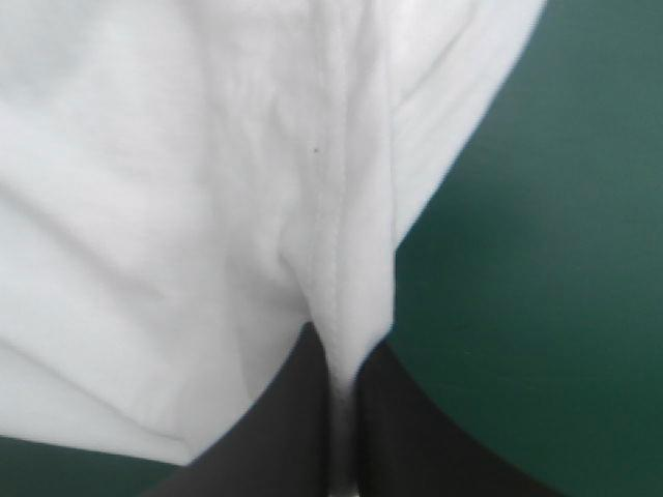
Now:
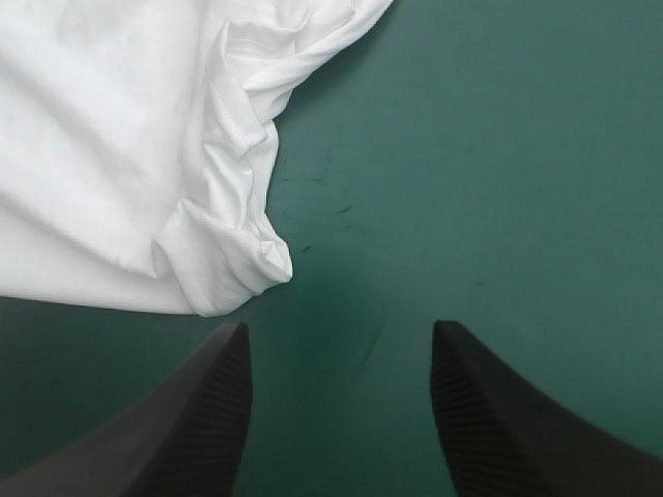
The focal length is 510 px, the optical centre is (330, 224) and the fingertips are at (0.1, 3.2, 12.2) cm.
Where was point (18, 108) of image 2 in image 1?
out of view
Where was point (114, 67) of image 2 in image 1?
[87, 133]
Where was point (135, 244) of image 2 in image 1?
[161, 394]
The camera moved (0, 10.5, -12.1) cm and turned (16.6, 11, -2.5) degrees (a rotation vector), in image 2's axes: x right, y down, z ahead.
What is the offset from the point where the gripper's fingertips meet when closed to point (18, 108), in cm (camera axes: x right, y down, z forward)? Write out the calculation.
In image 1: out of view, so can't triangulate
Depth ≈ 28.7 cm
Right of the camera ≈ -17.3 cm
Down from the camera ≈ -6.5 cm
From the fingertips = (right, down, depth) - fingertips = (-17.3, -6.5, 28.7) - (0.1, 3.2, 12.2) = (-17.4, -9.7, 16.5) cm
Is that point where the fingertips would close? no
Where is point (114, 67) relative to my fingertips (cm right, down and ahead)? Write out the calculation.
In image 1: (87, 133)
Lens distortion: small
With the camera's turn undone = (87, 133) rotated by (-16.6, -11, 2.5) degrees = (-41, 266)
Shift in y = 266 - 67 = 199 px
Pixels from centre = 266 - 224 = 42 px
Depth = (focal length × move down - pixels from centre × move ahead) / shift = (510 × 10.5 - 42 × (-12.1)) / 199 = (5355 - (-508.2)) / 199 = 5863.2 / 199 = 29.5 cm
Right of the camera ≈ -12.3 cm
Down from the camera ≈ -9.0 cm
From the fingertips = (right, down, depth) - fingertips = (-12.3, -9.0, 29.5) - (0.1, 3.2, 12.2) = (-12.4, -12.2, 17.3) cm
Is that point where the fingertips would close? no
